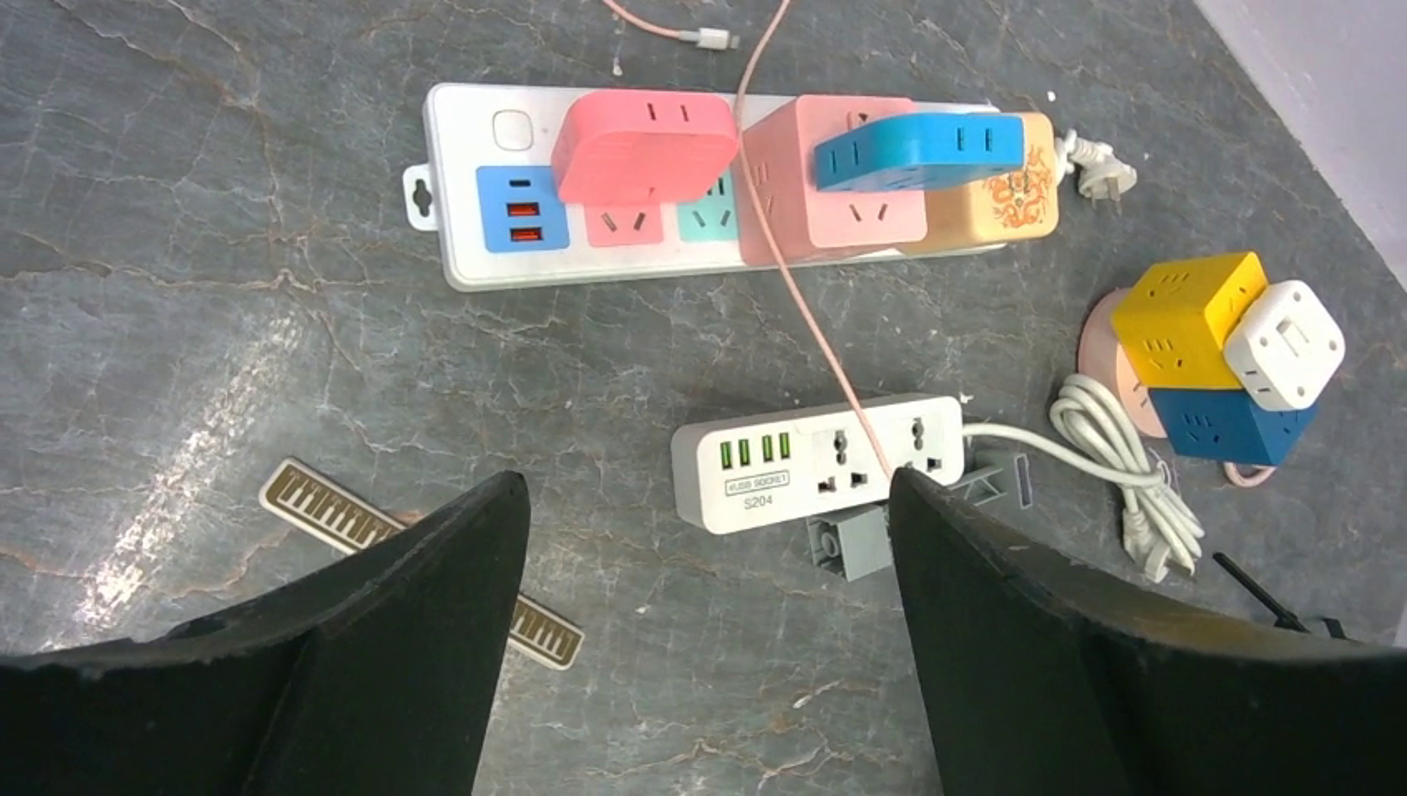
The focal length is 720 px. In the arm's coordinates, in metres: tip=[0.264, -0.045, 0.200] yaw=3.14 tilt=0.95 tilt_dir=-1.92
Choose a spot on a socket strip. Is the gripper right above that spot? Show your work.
Socket strip: pixel (490, 123)
Going straight down, the gripper lands at: (525, 439)
Offset right in the image ≈ -0.019 m
Offset up in the image ≈ 0.127 m
Image right, in the arm's axes = (cos(yaw), sin(yaw)) = (cos(3.14), sin(3.14)) = (-1.000, 0.002)
Image up, in the arm's axes = (-sin(yaw), cos(yaw)) = (-0.002, -1.000)
Move = offset right × image right + offset up × image up = -0.019 × (-1.000, 0.002) + 0.127 × (-0.002, -1.000) = (0.019, -0.127) m
New position = tip + move = (0.264, -0.045) + (0.019, -0.127) = (0.283, -0.172) m
Length of the move = √(0.019² + (-0.127)²) = 0.128 m
Lined up (within 0.02 m)? 0.128 ≥ 0.02, so no
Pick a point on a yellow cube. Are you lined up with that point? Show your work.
Yellow cube: pixel (1188, 299)
Going straight down, the gripper lands at: (525, 439)
Offset right in the image ≈ 0.356 m
Offset up in the image ≈ 0.072 m
Image right, in the arm's axes = (cos(yaw), sin(yaw)) = (cos(3.14), sin(3.14)) = (-1.000, 0.002)
Image up, in the arm's axes = (-sin(yaw), cos(yaw)) = (-0.002, -1.000)
Move = offset right × image right + offset up × image up = 0.356 × (-1.000, 0.002) + 0.072 × (-0.002, -1.000) = (-0.356, -0.071) m
New position = tip + move = (0.264, -0.045) + (-0.356, -0.071) = (-0.092, -0.116) m
Length of the move = √((-0.356)² + (-0.071)²) = 0.363 m
Lined up (within 0.02 m)? 0.363 ≥ 0.02, so no
